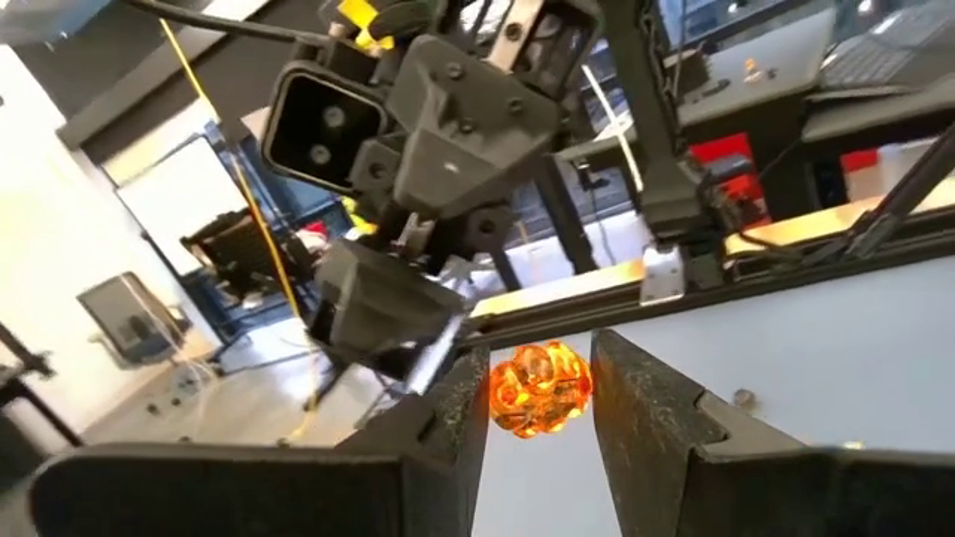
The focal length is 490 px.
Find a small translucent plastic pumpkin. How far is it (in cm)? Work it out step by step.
Pixel: (537, 391)
Opposite edges: (530, 344), (548, 432)
Apparent span = √((548 − 530)² + (432 − 344)²) = 90 px
Physical span ≈ 2.0 cm
Distance = focal length × physical span / apparent span = 490 × 2.0 / 90 = 10.9 cm
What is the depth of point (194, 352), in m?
3.80
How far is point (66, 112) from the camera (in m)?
3.52
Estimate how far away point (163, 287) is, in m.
3.80
